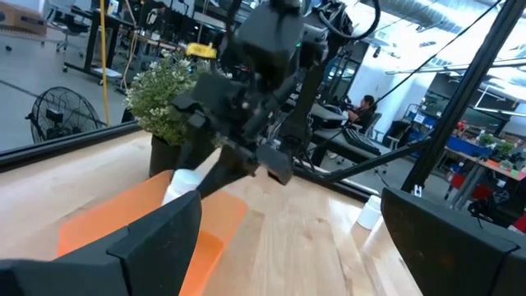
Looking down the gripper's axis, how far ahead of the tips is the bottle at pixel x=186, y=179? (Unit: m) 0.192 metres.
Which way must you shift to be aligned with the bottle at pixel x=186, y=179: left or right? Left.
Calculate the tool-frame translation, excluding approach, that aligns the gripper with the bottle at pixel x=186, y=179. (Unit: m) Left 0.105 metres / down 0.086 metres.
